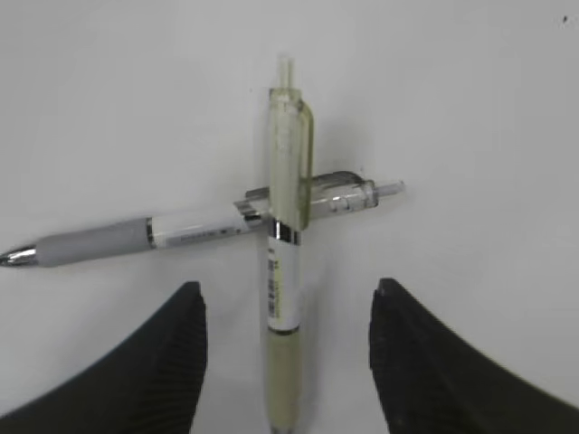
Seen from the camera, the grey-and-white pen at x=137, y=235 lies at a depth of 15.8 cm.
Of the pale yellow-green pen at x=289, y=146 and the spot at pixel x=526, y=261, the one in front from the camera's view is the pale yellow-green pen at x=289, y=146.
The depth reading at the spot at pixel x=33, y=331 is 16.6 cm.
